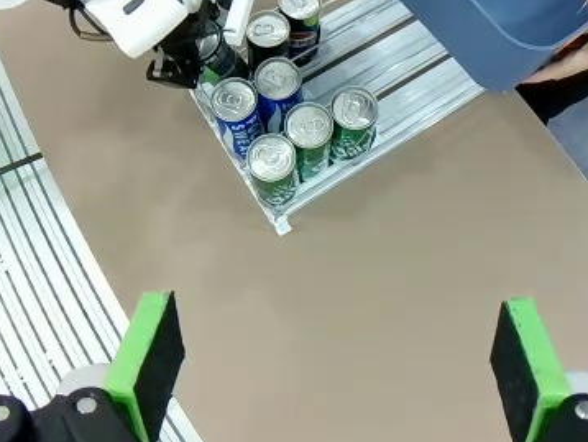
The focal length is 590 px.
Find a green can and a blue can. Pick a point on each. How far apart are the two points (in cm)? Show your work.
Green can: at (353, 105), depth ≈ 62.9 cm
Blue can: at (278, 79), depth ≈ 63.6 cm
Difference in the image plane ≈ 8.6 cm
Depth difference = 63.6 - 62.9 = 0.7 cm
Straight-line distance = sqrt(difference in the image plane^2 + depth difference^2) = sqrt(8.6^2 + 0.7^2) = 8.6 cm
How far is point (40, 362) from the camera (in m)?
0.782
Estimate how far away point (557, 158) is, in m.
0.757
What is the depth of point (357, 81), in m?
0.790
